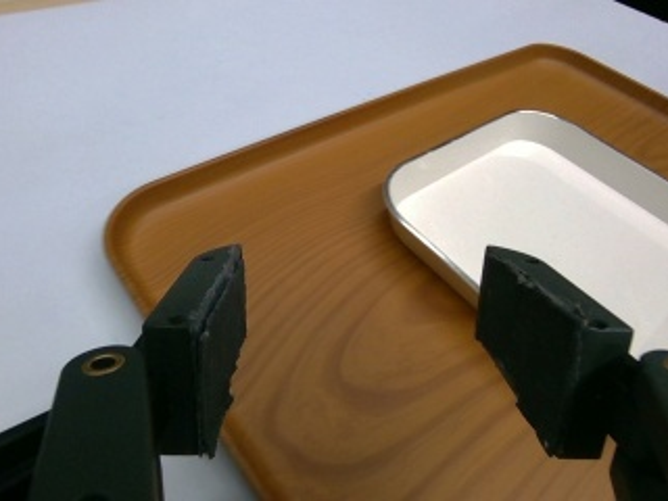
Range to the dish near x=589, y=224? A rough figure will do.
25 cm
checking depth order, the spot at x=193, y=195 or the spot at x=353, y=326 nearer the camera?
The spot at x=353, y=326
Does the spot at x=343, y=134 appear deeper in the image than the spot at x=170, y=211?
Yes
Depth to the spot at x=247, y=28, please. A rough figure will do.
35 cm
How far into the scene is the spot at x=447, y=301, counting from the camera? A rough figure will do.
20 cm
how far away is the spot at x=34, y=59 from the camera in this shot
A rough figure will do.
29 cm
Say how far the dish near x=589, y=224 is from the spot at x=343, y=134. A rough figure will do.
15 cm
